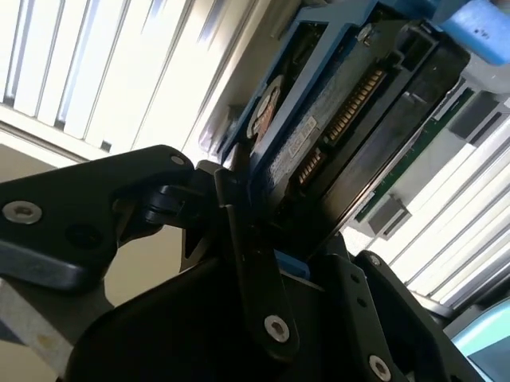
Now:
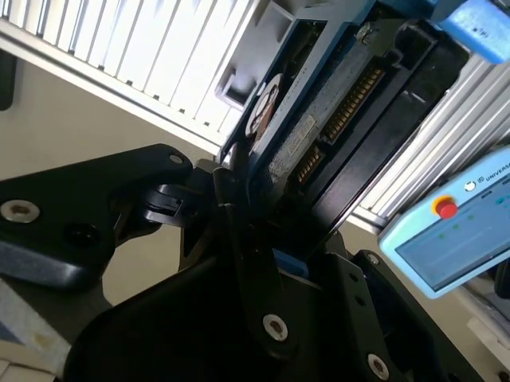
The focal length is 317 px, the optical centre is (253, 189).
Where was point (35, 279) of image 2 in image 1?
on the gripper
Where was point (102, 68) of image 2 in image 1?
[12, 101]
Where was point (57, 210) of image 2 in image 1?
on the gripper
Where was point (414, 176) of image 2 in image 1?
[499, 255]
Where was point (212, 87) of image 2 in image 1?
[194, 131]
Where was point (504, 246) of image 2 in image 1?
out of view
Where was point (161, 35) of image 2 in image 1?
[104, 49]
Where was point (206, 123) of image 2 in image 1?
hidden
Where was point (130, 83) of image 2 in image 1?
[61, 125]
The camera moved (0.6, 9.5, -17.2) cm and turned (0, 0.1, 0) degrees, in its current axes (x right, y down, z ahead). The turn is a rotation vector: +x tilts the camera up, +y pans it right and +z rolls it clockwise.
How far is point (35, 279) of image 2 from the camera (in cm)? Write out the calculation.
Match in image 1: it moves with the camera, so can't triangulate
Depth ≈ 6.2 cm
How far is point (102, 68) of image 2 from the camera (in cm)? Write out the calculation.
Match in image 1: (12, 101)
Lens distortion: small
Without the rotation = (12, 101) rotated by (0, -0.1, 0) degrees = (11, 101)
Disparity in x = 11 - 102 = -91 px
Pixels from centre = 11 - 253 = -242 px
Depth = (focal length * move right - pixels from centre * move ahead) / disparity = (317 * 0.6 - (-242) * (-17.2)) / (-91) = (190.2 - 4162.4) / (-91) = -3972.2 / (-91) = 43.7 cm
